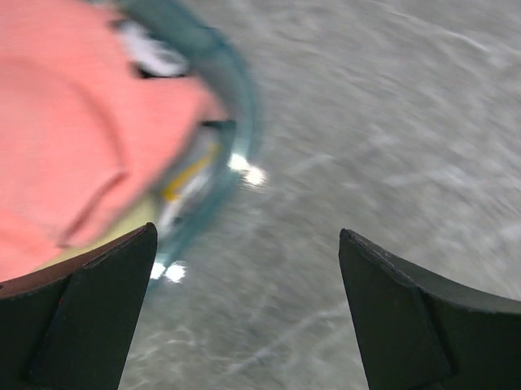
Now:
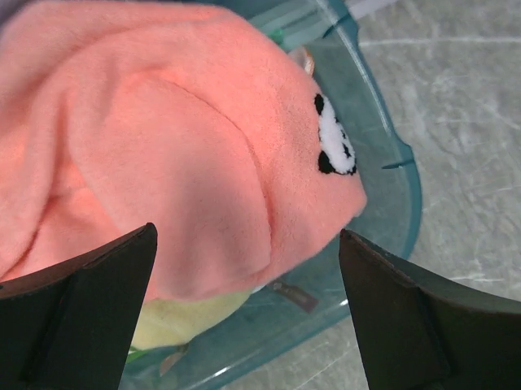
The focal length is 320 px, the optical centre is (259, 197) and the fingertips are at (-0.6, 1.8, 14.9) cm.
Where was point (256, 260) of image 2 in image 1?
[106, 174]
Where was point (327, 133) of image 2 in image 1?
[136, 47]
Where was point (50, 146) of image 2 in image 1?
out of view
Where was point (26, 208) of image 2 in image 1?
out of view
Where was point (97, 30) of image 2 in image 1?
out of view
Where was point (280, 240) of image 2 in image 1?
[131, 150]
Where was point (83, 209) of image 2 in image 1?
out of view
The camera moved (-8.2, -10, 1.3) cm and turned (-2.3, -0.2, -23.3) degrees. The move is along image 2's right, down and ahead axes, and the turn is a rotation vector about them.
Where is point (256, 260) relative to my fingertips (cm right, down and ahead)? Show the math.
Same point in image 1: (106, 174)
Lens distortion: small
Without the rotation = (106, 174) rotated by (2.3, 0.2, 23.3) degrees = (130, 103)
Disparity in y = 103 - 260 = -157 px
Pixels from centre = 103 - 197 = -94 px
Depth = (focal length · move down - pixels from centre · move ahead) / disparity = (320 · (-10) - (-94) · 1.3) / (-157) = (-3200 - (-122.2)) / (-157) = -3077.8 / (-157) = 19.6 cm
Right of the camera = (x - centre x) · depth / focal length = (256 - 259) · 19.6 / 320 = -0.2 cm
Down from the camera = (y - centre y) · depth / focal length = (260 - 197) · 19.6 / 320 = 3.9 cm
From the fingertips = (right, down, depth) - fingertips = (-0.2, 3.9, 19.6) - (-0.6, 1.8, 14.9) = (0.4, 2.1, 4.7) cm
Would the fingertips close on that exact spot? no
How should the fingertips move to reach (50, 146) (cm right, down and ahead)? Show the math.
Same point in image 1: out of view, so can't triangulate
Estimated depth ≈ 18.6 cm
Right of the camera ≈ -12.3 cm
Down from the camera ≈ -3.0 cm
From the fingertips = (right, down, depth) - fingertips = (-12.3, -3.0, 18.6) - (-0.6, 1.8, 14.9) = (-11.7, -4.8, 3.7) cm
Would the fingertips close on that exact spot? no
